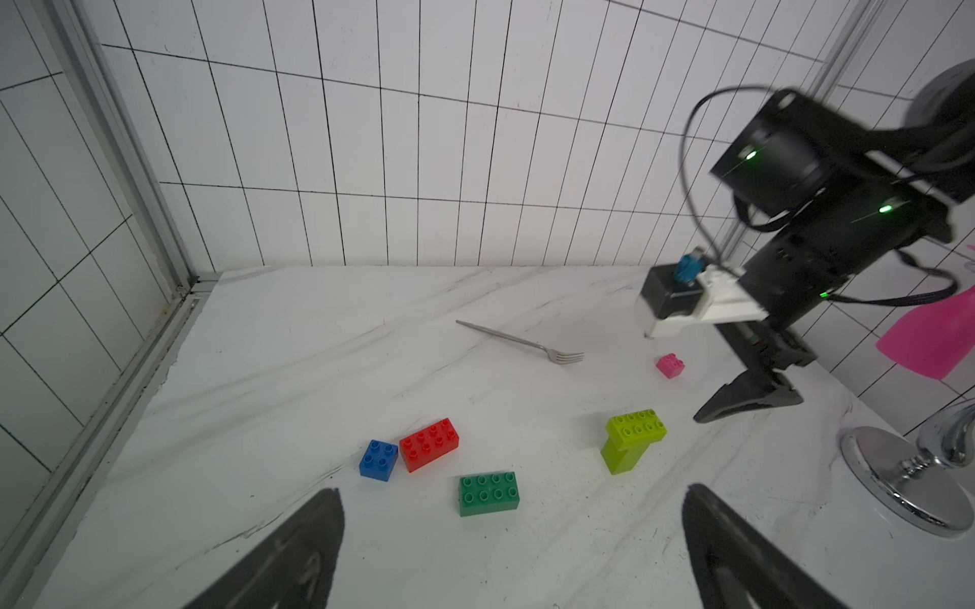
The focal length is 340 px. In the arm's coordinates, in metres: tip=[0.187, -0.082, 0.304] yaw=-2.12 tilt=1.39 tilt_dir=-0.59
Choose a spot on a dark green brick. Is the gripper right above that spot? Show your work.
Dark green brick: at (488, 492)
Going straight down, the gripper lands: below the picture
Error right in the picture ≈ 0.037 m
Error up in the picture ≈ 0.128 m
Picture right, in the arm's axes = (cos(yaw), sin(yaw)) = (cos(-2.12), sin(-2.12)) = (-0.522, -0.853)
Picture up, in the arm's axes = (-sin(yaw), cos(yaw)) = (0.853, -0.522)
Move = error right × picture right + error up × picture up = 0.037 × (-0.522, -0.853) + 0.128 × (0.853, -0.522) = (0.090, -0.098) m
Target = tip + move = (0.187, -0.082) + (0.090, -0.098) = (0.277, -0.180) m
Length of the move = √(0.090² + (-0.098)²) = 0.133 m
Lined up (within 0.02 m)? 0.133 ≥ 0.02, so no
